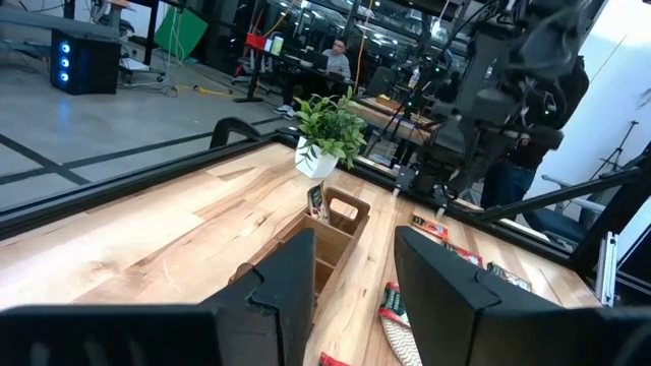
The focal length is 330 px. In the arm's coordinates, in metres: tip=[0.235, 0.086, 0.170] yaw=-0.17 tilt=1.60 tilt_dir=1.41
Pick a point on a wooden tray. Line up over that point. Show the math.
Wooden tray: at (338, 235)
Going straight down, the gripper lands: below the picture
Error right in the picture ≈ 0.044 m
Error up in the picture ≈ 0.263 m
Picture right, in the arm's axes = (cos(yaw), sin(yaw)) = (cos(-0.17), sin(-0.17)) = (0.986, -0.169)
Picture up, in the arm's axes = (-sin(yaw), cos(yaw)) = (0.169, 0.986)
Move = error right × picture right + error up × picture up = 0.044 × (0.986, -0.169) + 0.263 × (0.169, 0.986) = (0.088, 0.252) m
New position = tip + move = (0.235, 0.086) + (0.088, 0.252) = (0.323, 0.338) m
Distance to move = √(0.088² + 0.252²) = 0.267 m
Lined up already (within 0.02 m)? 0.267 ≥ 0.02, so no
